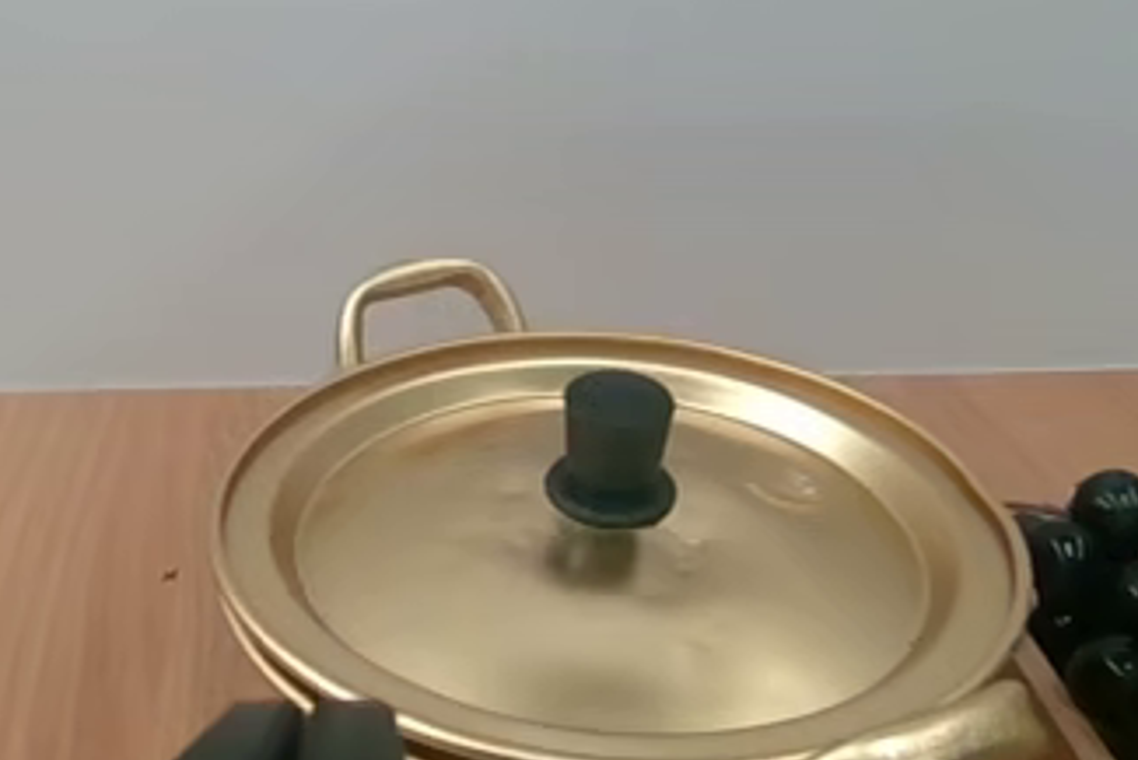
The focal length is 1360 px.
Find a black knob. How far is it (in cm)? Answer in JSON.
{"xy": [614, 450], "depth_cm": 27.8}
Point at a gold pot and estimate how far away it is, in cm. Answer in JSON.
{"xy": [614, 639], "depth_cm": 25.4}
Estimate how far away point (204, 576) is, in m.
0.396
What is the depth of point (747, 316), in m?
0.500
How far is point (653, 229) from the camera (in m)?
0.480
